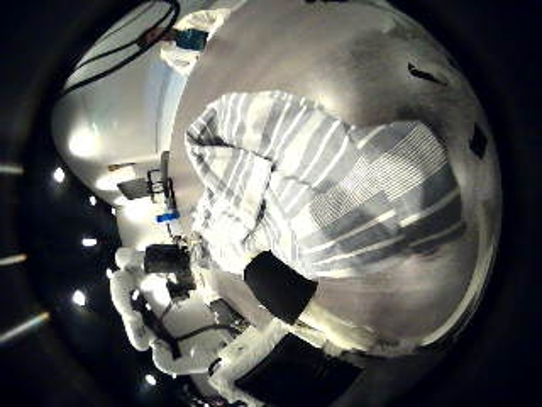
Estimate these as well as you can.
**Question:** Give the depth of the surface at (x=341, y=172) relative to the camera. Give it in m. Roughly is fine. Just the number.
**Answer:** 0.08

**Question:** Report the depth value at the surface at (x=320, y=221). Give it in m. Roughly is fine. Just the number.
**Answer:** 0.09

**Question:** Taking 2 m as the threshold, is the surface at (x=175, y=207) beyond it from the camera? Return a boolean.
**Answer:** false

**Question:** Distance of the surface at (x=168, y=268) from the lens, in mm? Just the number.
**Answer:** 296

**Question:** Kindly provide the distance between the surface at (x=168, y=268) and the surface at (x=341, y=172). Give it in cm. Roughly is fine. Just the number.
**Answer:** 47

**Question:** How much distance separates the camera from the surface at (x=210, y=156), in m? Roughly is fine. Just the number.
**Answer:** 0.16

